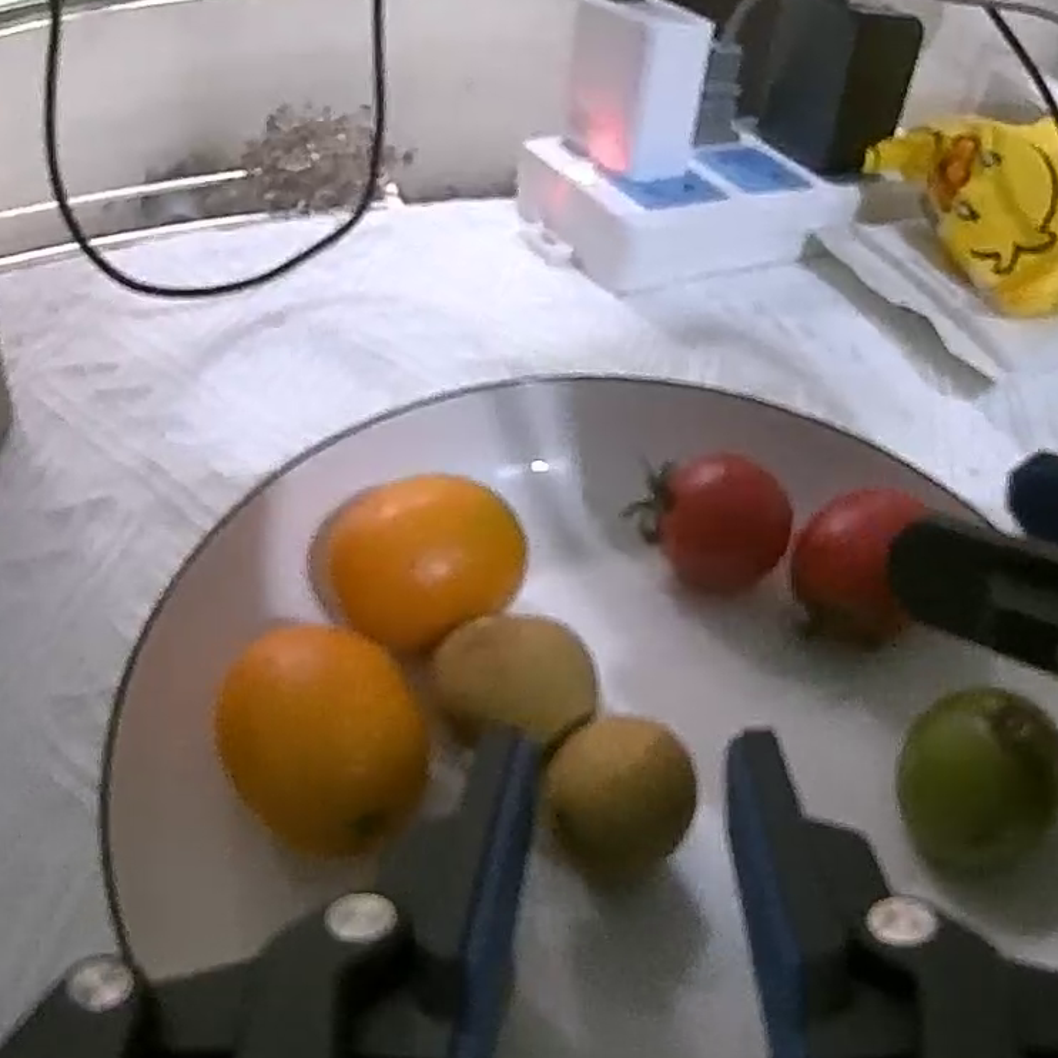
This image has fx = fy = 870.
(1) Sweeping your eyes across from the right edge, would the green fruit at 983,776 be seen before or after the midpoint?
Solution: before
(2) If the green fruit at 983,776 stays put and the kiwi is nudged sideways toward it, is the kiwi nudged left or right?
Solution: right
